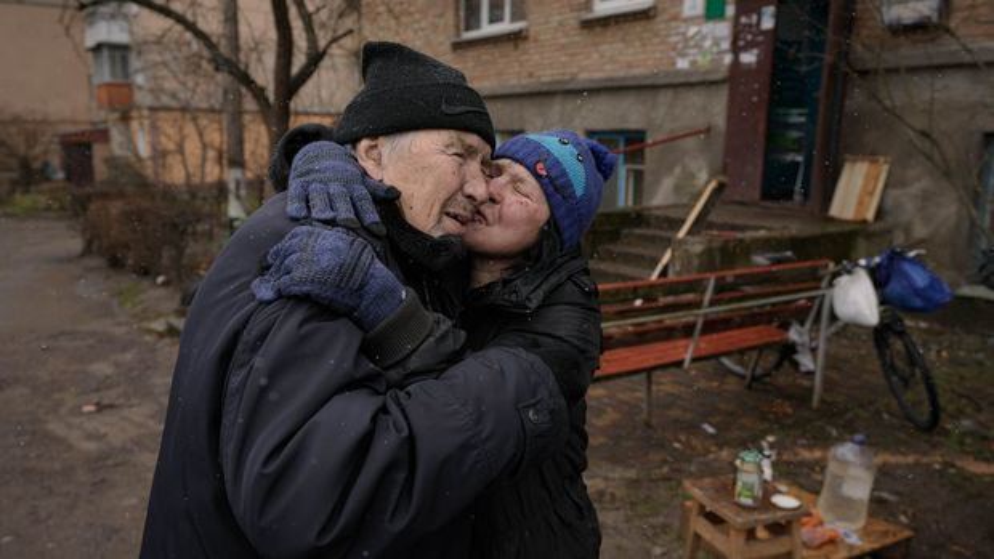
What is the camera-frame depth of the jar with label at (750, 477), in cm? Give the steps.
Opposite edges: (749, 448), (748, 507)
Actual size parallel to the image plane ≈ 26.2 cm
Size in pixels = √((749 − 748)² + (507 − 448)²) = 59 px
Focal length ≈ 700 px
Distance from the camera = focal length × actual size / size in pixels = 700 × 26.2 / 59 = 310.8 cm
